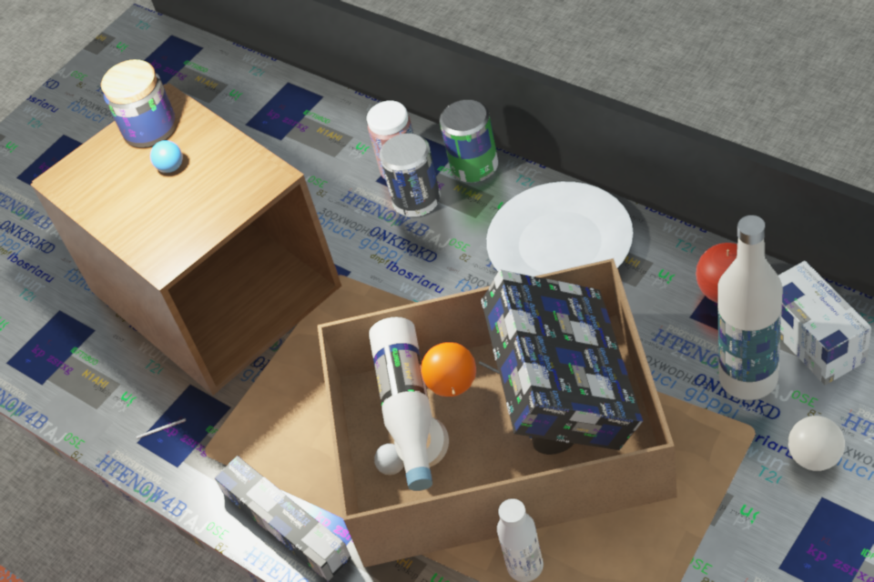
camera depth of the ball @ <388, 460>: 1.78 m
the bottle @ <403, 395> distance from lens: 1.73 m
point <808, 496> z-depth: 1.70 m
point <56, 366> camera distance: 2.03 m
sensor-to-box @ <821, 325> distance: 1.76 m
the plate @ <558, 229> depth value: 2.03 m
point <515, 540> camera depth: 1.61 m
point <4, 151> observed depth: 2.34 m
